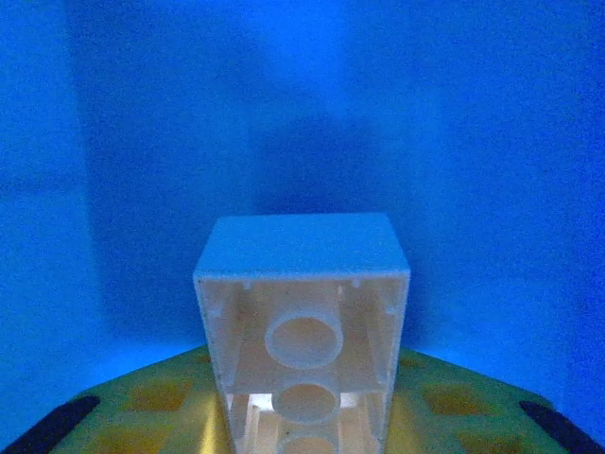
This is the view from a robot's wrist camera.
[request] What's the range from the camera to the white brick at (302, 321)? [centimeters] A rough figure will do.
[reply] It's about 6 cm away.
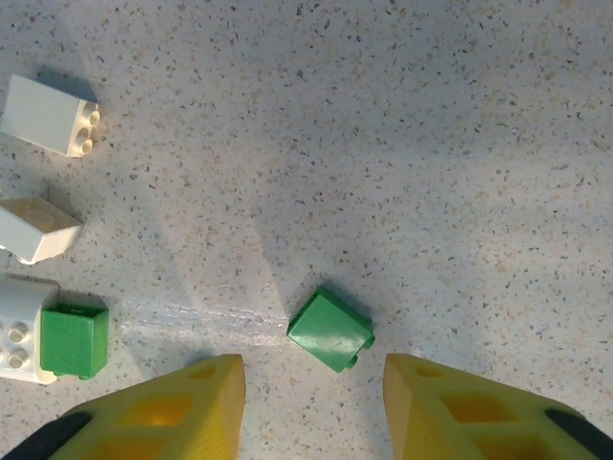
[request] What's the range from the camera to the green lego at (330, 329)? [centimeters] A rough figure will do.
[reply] It's about 21 cm away.
